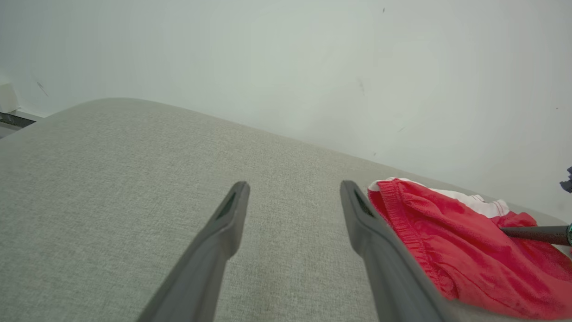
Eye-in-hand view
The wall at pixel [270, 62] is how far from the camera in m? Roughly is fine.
Roughly 0.57m.

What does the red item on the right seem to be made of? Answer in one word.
Fabric

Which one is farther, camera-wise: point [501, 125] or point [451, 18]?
Point [501, 125].

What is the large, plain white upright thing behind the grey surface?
A wall

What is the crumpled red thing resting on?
The crumpled red cloth is resting on the grey surface.

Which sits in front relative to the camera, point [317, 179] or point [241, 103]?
Point [317, 179].

